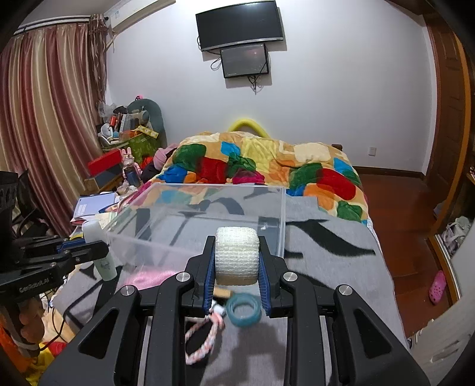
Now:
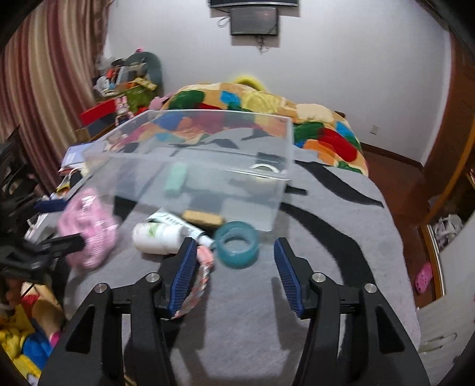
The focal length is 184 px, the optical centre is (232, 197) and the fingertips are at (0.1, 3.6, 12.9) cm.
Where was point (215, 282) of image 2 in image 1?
[227, 338]
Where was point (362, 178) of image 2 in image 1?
[356, 227]
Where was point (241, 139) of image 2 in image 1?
[243, 197]
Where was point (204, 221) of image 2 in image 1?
[217, 294]
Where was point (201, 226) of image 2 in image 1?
[214, 298]
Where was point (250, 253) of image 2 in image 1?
[255, 316]
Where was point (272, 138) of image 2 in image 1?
[271, 195]
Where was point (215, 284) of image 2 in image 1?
[227, 340]
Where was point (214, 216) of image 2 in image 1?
[224, 289]
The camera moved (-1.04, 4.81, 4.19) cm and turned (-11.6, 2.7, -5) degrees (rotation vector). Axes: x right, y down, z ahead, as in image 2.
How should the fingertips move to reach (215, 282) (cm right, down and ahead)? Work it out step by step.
Match in image 1: (227, 338)
Lens distortion: too large to triangulate
Depth ~ 14.3 cm
Right of the camera ~ -1.5 cm
Down from the camera ~ 7.2 cm
From the fingertips = (right, down, depth) - fingertips = (-1.5, 7.2, 14.3) - (0.1, 3.6, 12.9) = (-1.6, 3.6, 1.4) cm
Between the fingers? no
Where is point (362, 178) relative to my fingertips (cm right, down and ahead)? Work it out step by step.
Match in image 1: (356, 227)
Lens distortion: too large to triangulate
Depth ~ 25.7 cm
Right of the camera ~ 22.3 cm
Down from the camera ~ -3.2 cm
From the fingertips = (right, down, depth) - fingertips = (22.3, -3.2, 25.7) - (0.1, 3.6, 12.9) = (22.2, -6.8, 12.8) cm
Between the fingers? no
